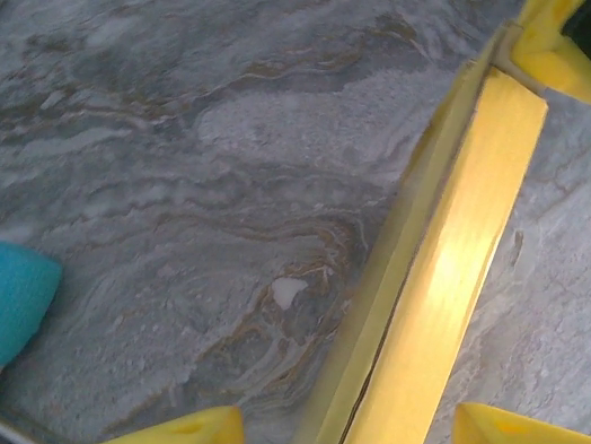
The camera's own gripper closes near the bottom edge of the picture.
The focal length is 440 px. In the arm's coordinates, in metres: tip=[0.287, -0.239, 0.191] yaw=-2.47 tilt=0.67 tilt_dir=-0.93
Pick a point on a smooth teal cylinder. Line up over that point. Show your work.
Smooth teal cylinder: pixel (16, 279)
Spot straight below the gripper: (343, 412)
Offset right in the image ≈ -0.172 m
Offset up in the image ≈ 0.057 m
Image right, in the arm's axes = (cos(yaw), sin(yaw)) = (cos(-2.47), sin(-2.47)) = (-0.783, -0.622)
Image up, in the arm's axes = (-sin(yaw), cos(yaw)) = (0.622, -0.783)
Move = offset right × image right + offset up × image up = -0.172 × (-0.783, -0.622) + 0.057 × (0.622, -0.783) = (0.170, 0.062) m
Goal = tip + move = (0.287, -0.239) + (0.170, 0.062) = (0.457, -0.177) m
Distance to move = √(0.170² + 0.062²) = 0.181 m
Lined up before moving (within 0.02 m)? 0.181 ≥ 0.02, so no
